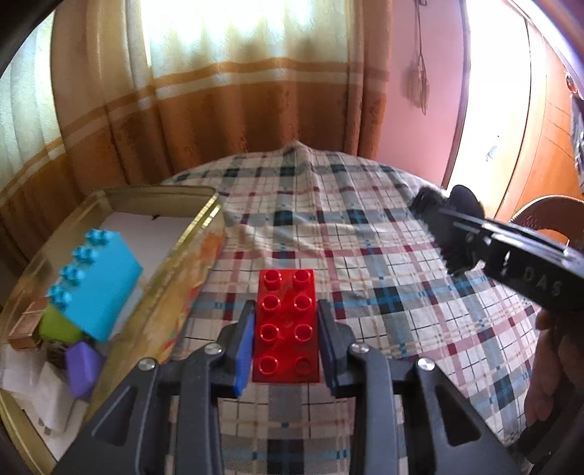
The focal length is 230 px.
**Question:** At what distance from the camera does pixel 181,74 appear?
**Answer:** Approximately 392 millimeters

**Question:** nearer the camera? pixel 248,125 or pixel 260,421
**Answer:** Pixel 260,421

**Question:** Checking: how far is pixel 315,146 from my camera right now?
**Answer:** Approximately 607 millimeters

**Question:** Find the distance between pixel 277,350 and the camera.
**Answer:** Approximately 96 millimeters

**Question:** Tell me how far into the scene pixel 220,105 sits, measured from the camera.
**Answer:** Approximately 461 millimeters

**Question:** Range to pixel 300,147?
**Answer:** Approximately 325 millimeters

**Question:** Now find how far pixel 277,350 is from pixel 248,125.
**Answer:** Approximately 592 millimeters

